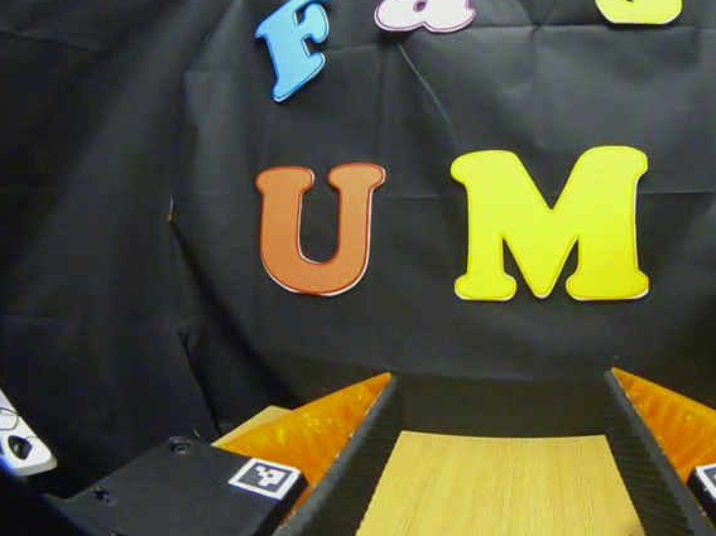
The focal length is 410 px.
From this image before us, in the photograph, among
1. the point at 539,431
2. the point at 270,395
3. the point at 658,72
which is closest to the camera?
the point at 658,72

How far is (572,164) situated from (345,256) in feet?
0.880

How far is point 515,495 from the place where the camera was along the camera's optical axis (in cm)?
34.9

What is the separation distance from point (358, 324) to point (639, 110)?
0.401 metres

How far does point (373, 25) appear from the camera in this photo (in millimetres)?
408

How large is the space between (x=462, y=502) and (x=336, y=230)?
0.366m

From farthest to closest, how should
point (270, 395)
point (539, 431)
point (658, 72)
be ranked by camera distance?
point (270, 395), point (539, 431), point (658, 72)

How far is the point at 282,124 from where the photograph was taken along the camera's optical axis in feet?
1.559

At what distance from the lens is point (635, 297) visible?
1.048 feet

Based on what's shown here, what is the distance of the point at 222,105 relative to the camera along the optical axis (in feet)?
1.664

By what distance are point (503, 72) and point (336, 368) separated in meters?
0.423

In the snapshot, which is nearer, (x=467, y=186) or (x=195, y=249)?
(x=467, y=186)

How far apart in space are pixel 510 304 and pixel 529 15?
1.180 ft

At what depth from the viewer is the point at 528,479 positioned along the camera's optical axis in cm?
36.4

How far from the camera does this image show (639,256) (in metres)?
0.313

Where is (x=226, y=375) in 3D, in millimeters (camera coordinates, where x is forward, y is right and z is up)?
(580, -211, -184)

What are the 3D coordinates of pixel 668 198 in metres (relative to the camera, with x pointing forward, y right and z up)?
(0.289, 0.285, 0.068)

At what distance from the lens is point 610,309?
0.336 metres

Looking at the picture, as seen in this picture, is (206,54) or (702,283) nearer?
(702,283)

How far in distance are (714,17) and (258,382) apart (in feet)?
2.619

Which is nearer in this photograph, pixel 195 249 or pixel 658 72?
pixel 658 72

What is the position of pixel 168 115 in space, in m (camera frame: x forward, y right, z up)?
(0.512, -0.299, 0.224)

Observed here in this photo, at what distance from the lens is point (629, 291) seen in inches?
12.67
